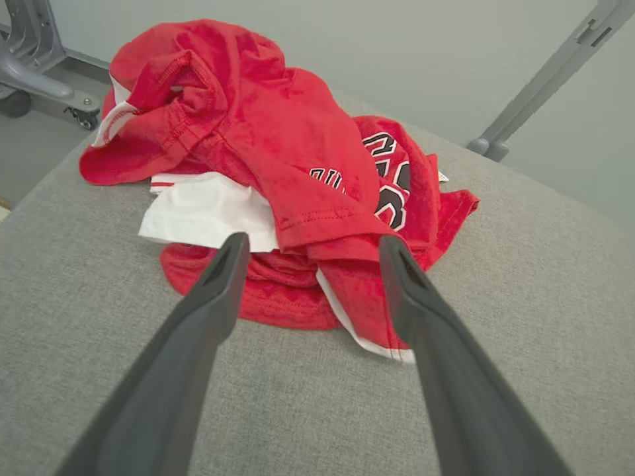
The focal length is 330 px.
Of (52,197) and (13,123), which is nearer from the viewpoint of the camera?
(52,197)

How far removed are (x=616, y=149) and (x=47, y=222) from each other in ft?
3.045

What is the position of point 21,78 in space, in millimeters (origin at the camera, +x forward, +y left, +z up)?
(569, 579, 313)

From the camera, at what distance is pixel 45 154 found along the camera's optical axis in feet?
1.968

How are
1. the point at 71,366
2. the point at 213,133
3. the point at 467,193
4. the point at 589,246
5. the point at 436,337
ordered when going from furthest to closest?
the point at 589,246 → the point at 467,193 → the point at 213,133 → the point at 71,366 → the point at 436,337

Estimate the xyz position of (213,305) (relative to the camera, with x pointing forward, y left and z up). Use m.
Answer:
(0.077, 0.025, -0.016)

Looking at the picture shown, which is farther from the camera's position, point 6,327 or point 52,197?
point 52,197

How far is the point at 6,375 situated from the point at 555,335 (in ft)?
1.267

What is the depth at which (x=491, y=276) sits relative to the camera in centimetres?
28.9

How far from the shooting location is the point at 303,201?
0.186 metres

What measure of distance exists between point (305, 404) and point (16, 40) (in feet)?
2.970

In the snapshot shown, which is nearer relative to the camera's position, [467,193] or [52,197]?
[52,197]

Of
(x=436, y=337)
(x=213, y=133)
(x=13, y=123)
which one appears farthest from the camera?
(x=13, y=123)

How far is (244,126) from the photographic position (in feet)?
0.726

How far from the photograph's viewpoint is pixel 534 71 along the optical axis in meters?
0.564

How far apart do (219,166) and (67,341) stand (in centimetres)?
13.9

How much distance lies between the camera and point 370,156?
9.93 inches

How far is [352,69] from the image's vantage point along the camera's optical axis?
24.21 inches

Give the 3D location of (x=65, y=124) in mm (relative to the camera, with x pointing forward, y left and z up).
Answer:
(643, 541, 243)

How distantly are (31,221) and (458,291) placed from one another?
1.066 feet

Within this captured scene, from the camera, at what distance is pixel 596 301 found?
1.038 feet

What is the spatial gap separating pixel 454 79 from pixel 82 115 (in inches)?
28.98

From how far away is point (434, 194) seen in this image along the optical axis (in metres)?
0.265
